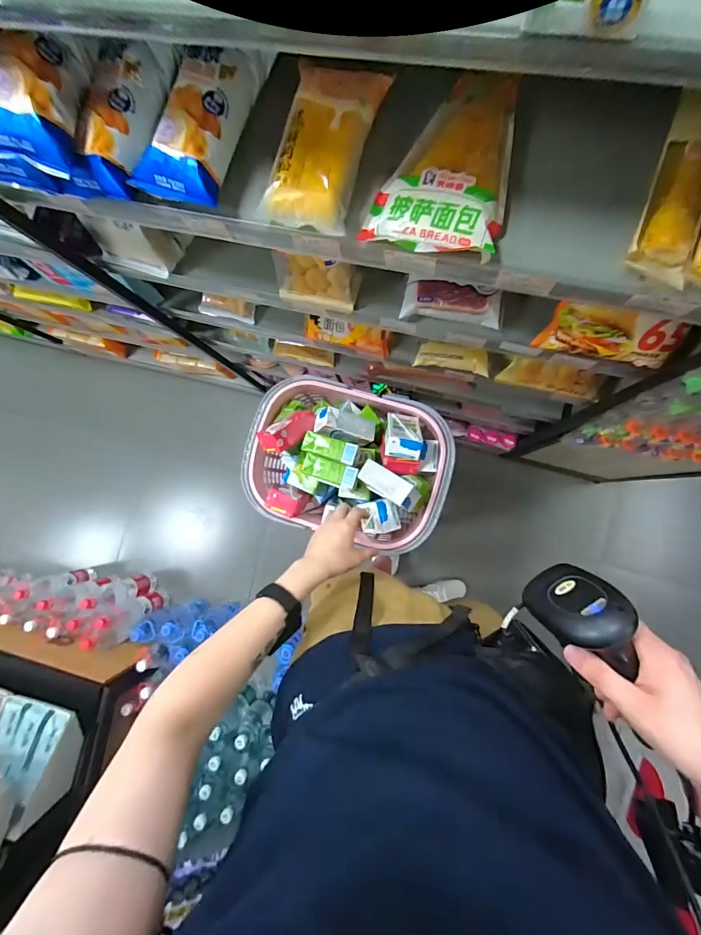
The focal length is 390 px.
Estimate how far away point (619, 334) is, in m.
0.47
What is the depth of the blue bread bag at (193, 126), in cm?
43.1
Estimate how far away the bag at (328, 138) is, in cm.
41.3
